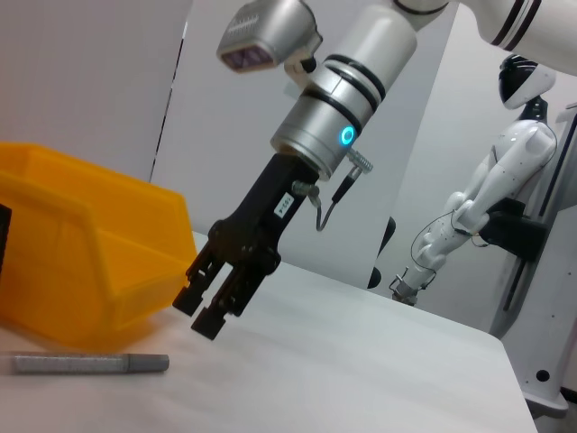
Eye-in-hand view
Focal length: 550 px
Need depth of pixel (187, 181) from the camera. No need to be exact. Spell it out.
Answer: Nine hundred twenty-eight millimetres
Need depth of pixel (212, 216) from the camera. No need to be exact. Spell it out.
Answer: Nine hundred twenty-seven millimetres
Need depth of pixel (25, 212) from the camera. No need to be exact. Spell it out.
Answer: Four hundred twenty-six millimetres
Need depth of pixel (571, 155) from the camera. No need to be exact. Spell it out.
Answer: One thousand eight hundred eighty-five millimetres
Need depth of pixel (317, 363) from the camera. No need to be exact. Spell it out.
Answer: Five hundred forty millimetres
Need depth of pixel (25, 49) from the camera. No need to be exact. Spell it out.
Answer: Five hundred seventy-four millimetres
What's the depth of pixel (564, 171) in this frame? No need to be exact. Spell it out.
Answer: One thousand nine hundred three millimetres
